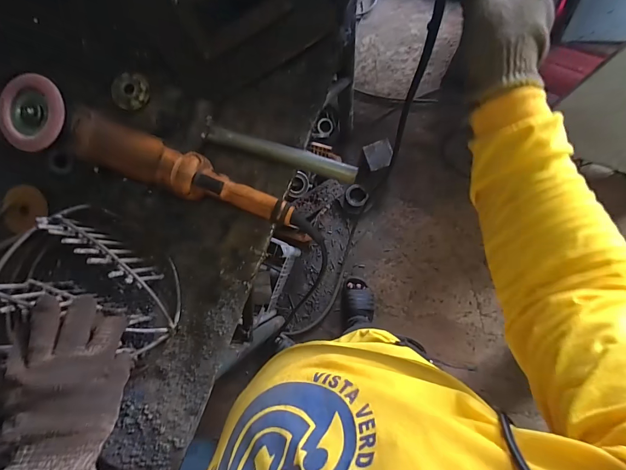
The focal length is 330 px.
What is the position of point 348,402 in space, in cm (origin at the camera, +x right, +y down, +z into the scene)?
(3.0, 14.5, 28.0)

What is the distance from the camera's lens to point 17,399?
29.2 centimetres

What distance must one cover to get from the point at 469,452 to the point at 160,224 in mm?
442

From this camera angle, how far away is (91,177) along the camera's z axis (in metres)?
0.486

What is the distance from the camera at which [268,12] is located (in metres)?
0.418

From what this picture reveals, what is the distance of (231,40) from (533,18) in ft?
1.086

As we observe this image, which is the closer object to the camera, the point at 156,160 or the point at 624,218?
the point at 156,160

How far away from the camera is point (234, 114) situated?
0.463m

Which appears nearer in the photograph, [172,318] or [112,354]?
[112,354]

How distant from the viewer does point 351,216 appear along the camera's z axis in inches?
50.54

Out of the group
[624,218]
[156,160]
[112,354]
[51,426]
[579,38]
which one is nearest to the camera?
[51,426]

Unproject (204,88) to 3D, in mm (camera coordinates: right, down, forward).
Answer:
(-148, -198, 447)

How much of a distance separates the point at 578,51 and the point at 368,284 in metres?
0.967

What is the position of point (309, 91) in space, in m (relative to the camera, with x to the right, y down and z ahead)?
(-0.005, -0.193, 0.450)

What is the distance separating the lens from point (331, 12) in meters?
0.422

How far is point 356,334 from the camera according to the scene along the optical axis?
0.545 meters

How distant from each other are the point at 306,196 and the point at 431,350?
2.412 ft

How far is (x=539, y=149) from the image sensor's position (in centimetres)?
29.7

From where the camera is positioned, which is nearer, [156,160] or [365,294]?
[156,160]

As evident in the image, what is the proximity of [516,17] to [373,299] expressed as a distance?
1.062 meters

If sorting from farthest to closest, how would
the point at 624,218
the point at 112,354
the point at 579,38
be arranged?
the point at 624,218 > the point at 579,38 > the point at 112,354

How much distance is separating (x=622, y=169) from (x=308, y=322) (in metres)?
1.236

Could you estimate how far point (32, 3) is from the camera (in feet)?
1.656
